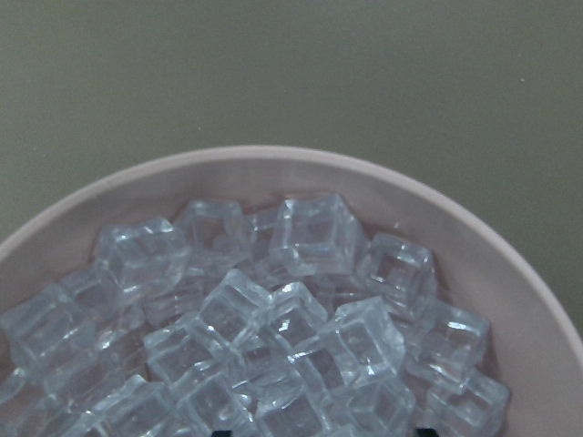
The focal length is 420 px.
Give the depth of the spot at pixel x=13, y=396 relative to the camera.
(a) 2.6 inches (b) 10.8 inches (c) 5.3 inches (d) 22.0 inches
(c) 5.3 inches
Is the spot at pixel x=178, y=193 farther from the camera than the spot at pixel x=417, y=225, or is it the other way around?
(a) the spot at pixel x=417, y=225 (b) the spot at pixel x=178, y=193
(a) the spot at pixel x=417, y=225
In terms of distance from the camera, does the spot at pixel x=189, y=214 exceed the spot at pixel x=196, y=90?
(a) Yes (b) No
(b) No
